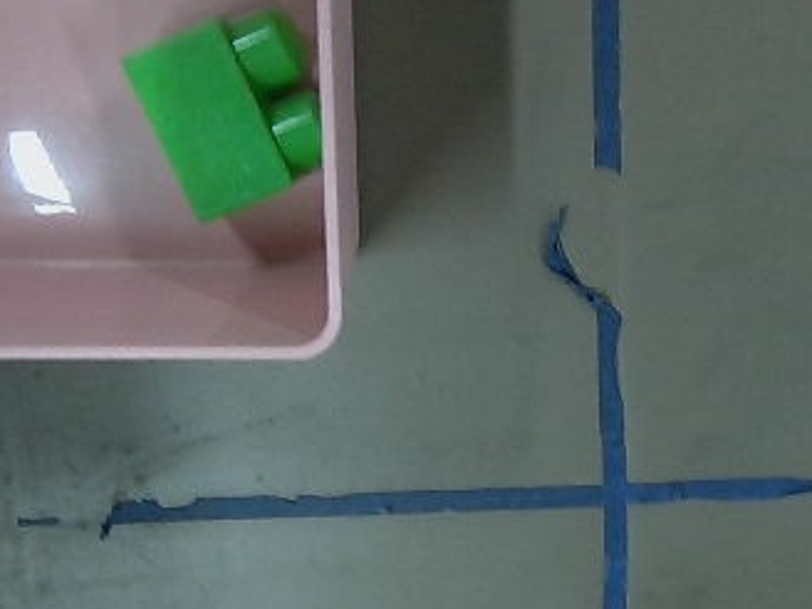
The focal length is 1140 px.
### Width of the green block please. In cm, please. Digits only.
5.3

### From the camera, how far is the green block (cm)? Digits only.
40.4

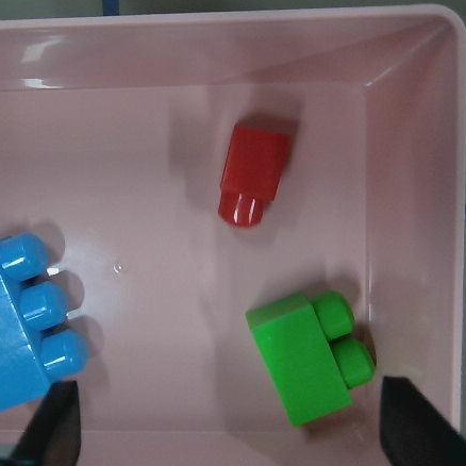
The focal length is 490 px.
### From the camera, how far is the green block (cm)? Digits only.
28.0

